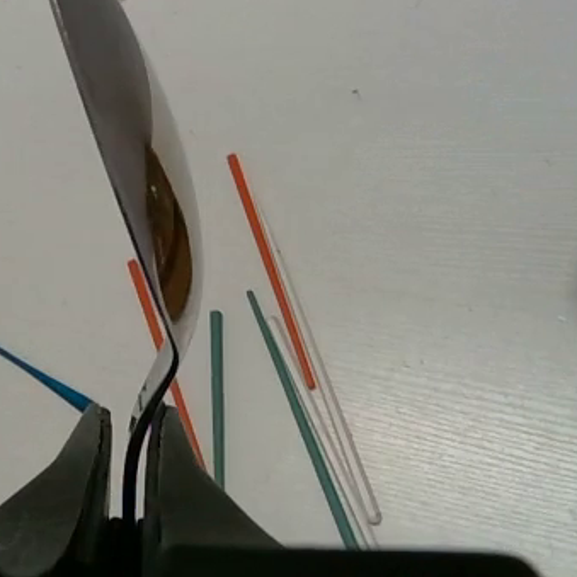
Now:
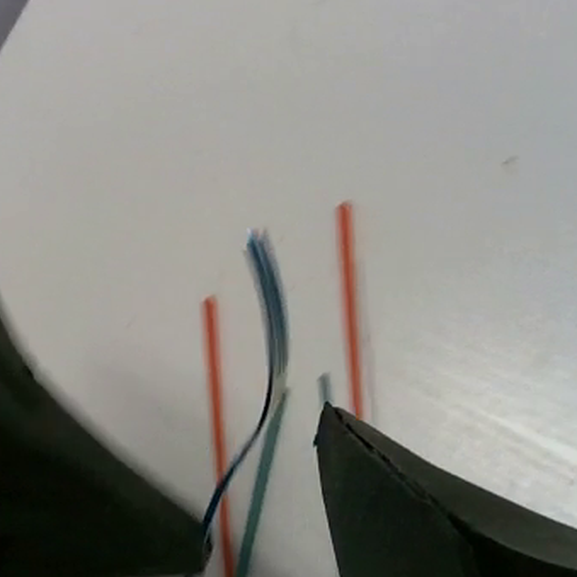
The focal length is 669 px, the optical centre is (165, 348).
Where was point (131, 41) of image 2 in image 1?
[13, 78]
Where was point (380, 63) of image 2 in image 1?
[234, 46]
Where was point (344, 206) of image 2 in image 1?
[232, 157]
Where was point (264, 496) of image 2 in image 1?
[223, 404]
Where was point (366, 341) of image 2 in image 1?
[278, 253]
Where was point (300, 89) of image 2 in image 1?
[172, 80]
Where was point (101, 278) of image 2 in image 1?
[26, 272]
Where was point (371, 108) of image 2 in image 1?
[236, 79]
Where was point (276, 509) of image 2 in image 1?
[236, 412]
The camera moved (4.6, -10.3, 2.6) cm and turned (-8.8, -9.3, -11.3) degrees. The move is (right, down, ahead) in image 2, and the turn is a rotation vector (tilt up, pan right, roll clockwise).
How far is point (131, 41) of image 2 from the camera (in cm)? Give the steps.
Same point in image 1: (13, 78)
Lens distortion: small
Corrected for the turn = (13, 78) rotated by (8.8, 9.3, 11.3) degrees = (185, -60)
Shift in y = -60 - 41 = -101 px
Pixels from centre = -60 - 348 = -408 px
Depth = (focal length * move down - pixels from centre * move ahead) / shift = (669 * (-10.3) - (-408) * 2.6) / (-101) = (-6890.7 - (-1060.8)) / (-101) = -5829.9 / (-101) = 57.7 cm
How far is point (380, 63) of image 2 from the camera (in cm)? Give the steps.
Same point in image 1: (234, 46)
Lens distortion: small
Corrected for the turn = (234, 46) rotated by (8.8, 9.3, 11.3) degrees = (435, -69)
Shift in y = -69 - 63 = -132 px
Pixels from centre = -69 - 348 = -417 px
Depth = (focal length * move down - pixels from centre * move ahead) / shift = (669 * (-10.3) - (-417) * 2.6) / (-132) = (-6890.7 - (-1084.2)) / (-132) = -5806.5 / (-132) = 44.0 cm
